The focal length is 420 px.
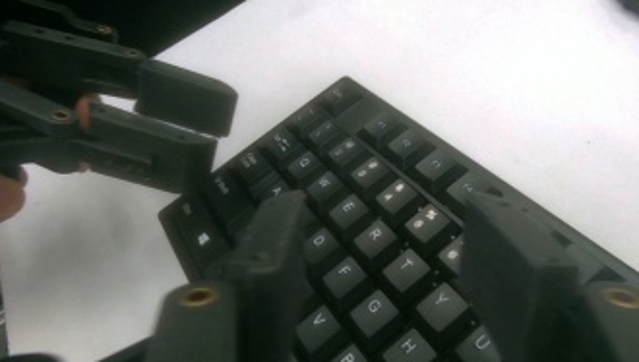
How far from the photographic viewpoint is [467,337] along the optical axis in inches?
5.12

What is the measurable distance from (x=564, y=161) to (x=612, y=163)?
1.9cm

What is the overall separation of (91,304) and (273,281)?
18.9cm

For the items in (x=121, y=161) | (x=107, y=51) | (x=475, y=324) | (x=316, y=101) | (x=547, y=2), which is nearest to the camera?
(x=475, y=324)

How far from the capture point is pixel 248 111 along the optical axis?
0.280 metres

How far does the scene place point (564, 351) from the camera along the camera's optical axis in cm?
6.7

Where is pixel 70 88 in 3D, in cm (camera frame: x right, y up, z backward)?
(-10.5, 3.9, -18.5)

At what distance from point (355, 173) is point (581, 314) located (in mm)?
131

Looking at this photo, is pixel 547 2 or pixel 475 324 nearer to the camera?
pixel 475 324

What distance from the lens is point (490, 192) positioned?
0.530ft

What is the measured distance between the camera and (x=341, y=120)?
0.720ft

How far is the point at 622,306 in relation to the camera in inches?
2.42

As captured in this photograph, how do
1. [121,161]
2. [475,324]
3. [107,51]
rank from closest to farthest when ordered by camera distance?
[475,324] → [121,161] → [107,51]

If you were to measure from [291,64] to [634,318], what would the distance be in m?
0.268

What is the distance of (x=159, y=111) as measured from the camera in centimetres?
18.9

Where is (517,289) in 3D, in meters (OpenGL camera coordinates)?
(0.035, -0.019, -0.071)

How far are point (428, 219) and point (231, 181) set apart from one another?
0.103 meters

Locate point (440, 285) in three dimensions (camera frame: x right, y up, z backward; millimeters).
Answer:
(43, -37, -146)

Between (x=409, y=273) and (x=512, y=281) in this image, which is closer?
(x=512, y=281)

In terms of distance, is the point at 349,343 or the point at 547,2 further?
the point at 547,2

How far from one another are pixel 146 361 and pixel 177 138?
112 mm

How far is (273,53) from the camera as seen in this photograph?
0.315 metres

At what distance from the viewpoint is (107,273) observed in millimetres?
227
